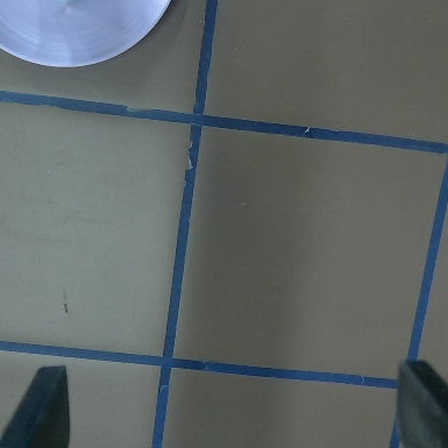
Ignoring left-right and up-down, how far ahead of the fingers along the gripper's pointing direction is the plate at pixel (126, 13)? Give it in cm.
33.1 centimetres
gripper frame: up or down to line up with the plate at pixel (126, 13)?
Up
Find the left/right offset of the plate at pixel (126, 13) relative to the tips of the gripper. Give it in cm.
Left by 6.8 centimetres
